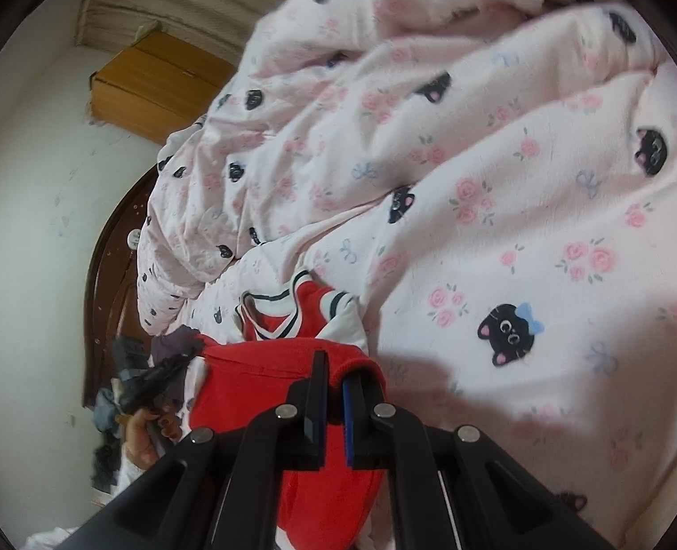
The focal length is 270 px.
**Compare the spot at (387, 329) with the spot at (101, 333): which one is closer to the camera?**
spot at (387, 329)

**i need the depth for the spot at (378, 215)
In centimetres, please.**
18.3

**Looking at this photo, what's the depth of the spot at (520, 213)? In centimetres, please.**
11.7

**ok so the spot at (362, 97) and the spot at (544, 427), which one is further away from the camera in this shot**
spot at (362, 97)

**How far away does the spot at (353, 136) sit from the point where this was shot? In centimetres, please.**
16.2

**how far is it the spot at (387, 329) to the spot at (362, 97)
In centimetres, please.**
15.8

